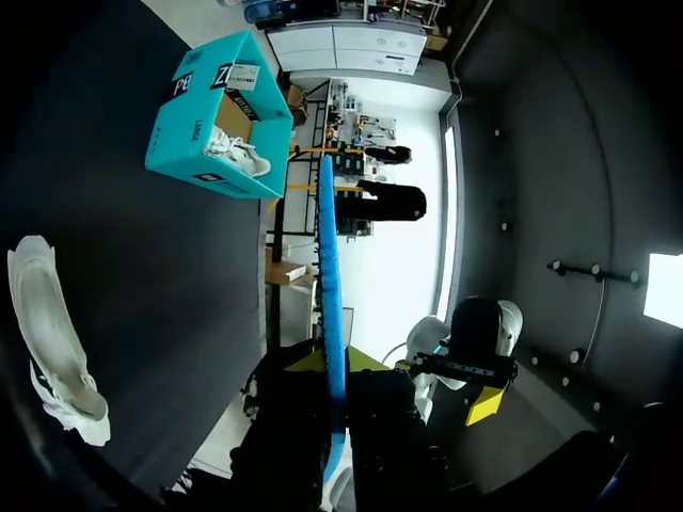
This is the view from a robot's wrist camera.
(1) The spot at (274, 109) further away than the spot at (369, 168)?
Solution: no
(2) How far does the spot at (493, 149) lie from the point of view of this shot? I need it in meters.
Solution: 2.57 m
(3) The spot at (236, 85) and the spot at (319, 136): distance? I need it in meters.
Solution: 3.13 m
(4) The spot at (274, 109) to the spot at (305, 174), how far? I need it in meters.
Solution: 2.80 m
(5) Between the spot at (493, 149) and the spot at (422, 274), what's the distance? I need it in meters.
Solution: 2.34 m
